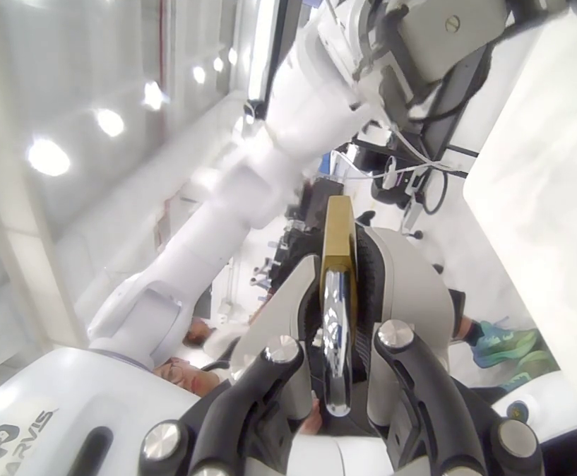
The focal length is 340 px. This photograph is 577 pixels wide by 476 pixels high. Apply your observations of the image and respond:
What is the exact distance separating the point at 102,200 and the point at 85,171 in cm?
40.9

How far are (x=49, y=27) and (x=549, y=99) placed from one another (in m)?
4.108

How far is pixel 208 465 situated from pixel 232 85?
647.2 centimetres

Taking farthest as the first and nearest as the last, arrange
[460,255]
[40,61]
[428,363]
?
1. [40,61]
2. [460,255]
3. [428,363]

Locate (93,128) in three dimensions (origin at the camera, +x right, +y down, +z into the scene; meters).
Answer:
(-2.071, -1.154, 4.012)

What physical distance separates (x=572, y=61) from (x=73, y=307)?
171.53 inches

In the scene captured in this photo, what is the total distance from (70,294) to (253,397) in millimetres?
4526

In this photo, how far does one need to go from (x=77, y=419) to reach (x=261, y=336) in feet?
1.134

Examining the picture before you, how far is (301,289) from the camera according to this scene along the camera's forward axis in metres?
0.108

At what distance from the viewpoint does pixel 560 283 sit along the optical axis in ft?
0.958

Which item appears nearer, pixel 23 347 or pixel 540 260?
pixel 540 260

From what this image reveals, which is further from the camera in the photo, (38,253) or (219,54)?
(219,54)

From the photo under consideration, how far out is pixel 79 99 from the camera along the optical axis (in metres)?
3.762

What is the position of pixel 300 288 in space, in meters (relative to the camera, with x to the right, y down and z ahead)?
(0.003, 0.016, 0.109)

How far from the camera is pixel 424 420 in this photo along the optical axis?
0.066 meters

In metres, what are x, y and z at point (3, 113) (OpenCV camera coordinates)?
(-2.130, -0.930, 2.836)

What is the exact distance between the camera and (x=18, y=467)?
29.6 centimetres

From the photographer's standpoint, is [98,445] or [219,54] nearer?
[98,445]

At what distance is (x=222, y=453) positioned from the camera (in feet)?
0.210

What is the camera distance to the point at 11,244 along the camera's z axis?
3369 mm

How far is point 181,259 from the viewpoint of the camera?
54.3 cm

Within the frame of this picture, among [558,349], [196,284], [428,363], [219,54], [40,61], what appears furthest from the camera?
[219,54]

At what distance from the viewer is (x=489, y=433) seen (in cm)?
6.5
